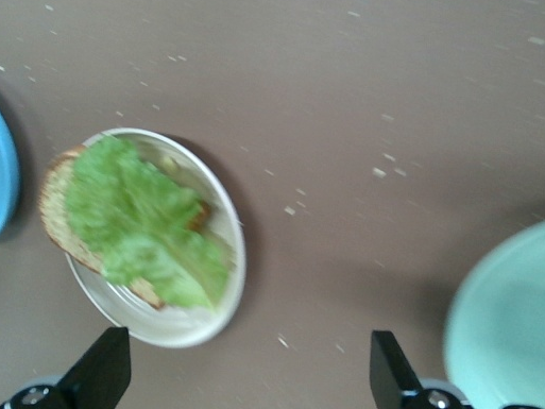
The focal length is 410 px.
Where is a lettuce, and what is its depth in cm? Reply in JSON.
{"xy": [131, 214], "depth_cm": 33.1}
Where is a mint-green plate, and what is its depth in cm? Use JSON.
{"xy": [531, 330], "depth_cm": 26.6}
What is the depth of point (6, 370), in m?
0.536
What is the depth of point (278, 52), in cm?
29.7
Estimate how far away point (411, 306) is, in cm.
29.9
